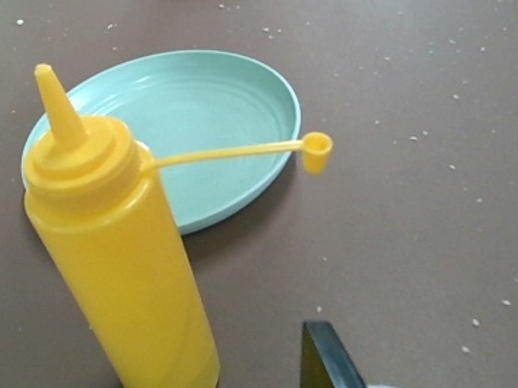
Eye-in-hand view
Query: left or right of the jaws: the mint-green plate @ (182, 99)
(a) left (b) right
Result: (b) right
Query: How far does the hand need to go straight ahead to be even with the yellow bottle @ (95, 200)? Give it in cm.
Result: 1.4 centimetres
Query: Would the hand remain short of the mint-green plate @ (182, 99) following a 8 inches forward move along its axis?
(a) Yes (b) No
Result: (a) Yes
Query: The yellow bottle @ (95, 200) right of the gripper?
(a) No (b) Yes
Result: (a) No
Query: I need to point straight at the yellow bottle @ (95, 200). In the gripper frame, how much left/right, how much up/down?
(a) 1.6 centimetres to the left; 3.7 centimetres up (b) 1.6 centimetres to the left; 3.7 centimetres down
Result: (a) 1.6 centimetres to the left; 3.7 centimetres up
